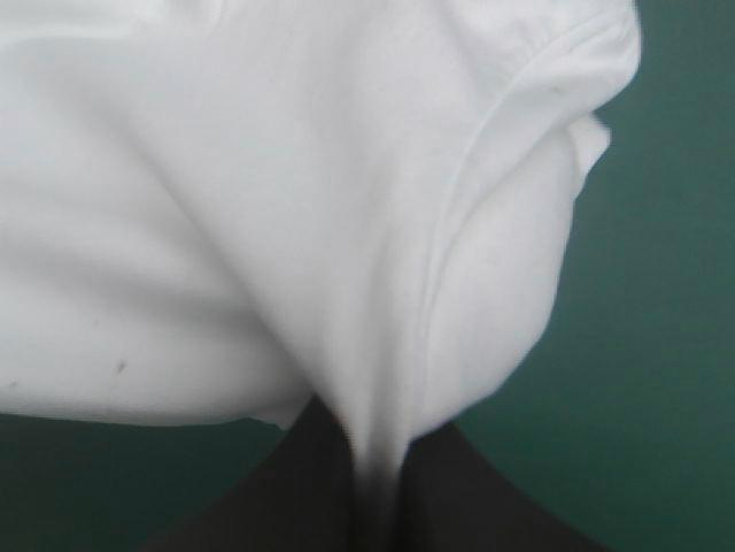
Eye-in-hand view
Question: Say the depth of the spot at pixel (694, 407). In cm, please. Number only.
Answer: 25.1

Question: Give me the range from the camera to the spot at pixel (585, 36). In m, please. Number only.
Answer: 0.231

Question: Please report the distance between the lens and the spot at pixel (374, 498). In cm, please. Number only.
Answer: 9.5

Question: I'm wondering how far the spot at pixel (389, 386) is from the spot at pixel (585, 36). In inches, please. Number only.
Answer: 7.4

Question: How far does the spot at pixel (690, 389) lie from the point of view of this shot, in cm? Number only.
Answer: 25.0

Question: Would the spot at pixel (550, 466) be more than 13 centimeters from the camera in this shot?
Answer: yes

